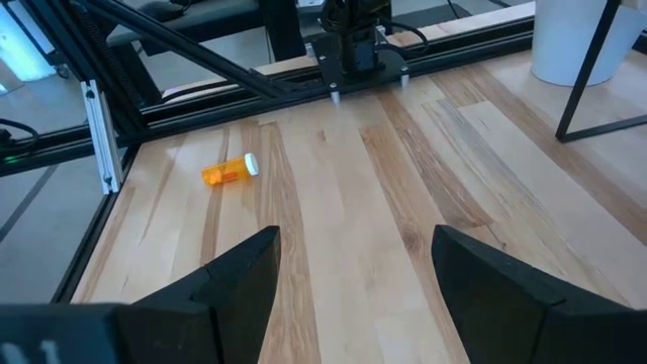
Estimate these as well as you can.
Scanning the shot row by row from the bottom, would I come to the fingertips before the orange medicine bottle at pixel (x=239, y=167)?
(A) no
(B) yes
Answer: (B) yes
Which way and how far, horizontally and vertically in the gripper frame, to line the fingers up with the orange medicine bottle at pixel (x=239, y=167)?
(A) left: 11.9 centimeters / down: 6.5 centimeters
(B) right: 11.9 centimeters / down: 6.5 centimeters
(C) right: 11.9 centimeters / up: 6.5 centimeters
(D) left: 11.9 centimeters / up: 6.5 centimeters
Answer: (A) left: 11.9 centimeters / down: 6.5 centimeters
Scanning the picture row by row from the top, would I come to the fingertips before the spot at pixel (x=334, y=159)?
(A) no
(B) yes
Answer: (A) no
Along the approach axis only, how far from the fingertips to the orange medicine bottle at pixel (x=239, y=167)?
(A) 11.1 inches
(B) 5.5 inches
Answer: (A) 11.1 inches
